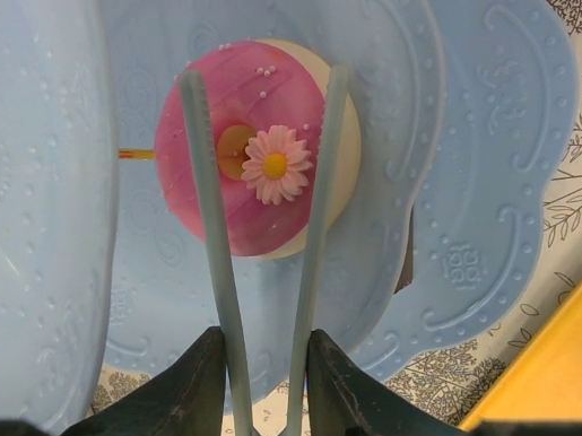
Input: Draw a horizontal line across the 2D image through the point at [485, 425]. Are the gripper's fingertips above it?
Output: Yes.
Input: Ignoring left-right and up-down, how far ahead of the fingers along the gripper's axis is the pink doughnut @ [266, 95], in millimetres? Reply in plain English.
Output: Counting only the direction the gripper points, the pink doughnut @ [266, 95] is ahead of the jaw tips by 30 mm.
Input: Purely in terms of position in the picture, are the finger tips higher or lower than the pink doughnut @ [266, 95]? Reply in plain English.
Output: In the picture, the finger tips appear lower than the pink doughnut @ [266, 95].
